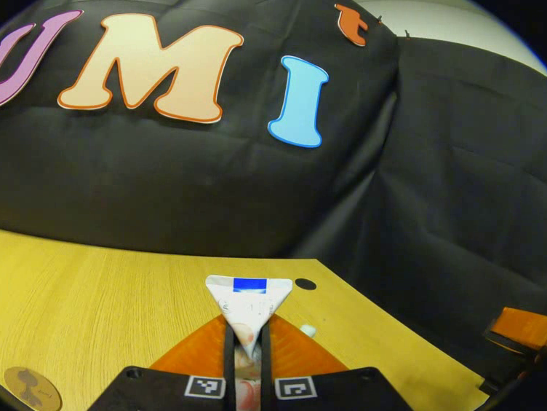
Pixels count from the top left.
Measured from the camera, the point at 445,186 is 56.6 cm away.
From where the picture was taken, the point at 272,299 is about 11.9 cm away.
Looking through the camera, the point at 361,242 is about 76.5 cm away.
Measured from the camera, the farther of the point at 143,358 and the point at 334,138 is the point at 334,138.
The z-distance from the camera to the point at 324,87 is 57.8 cm.
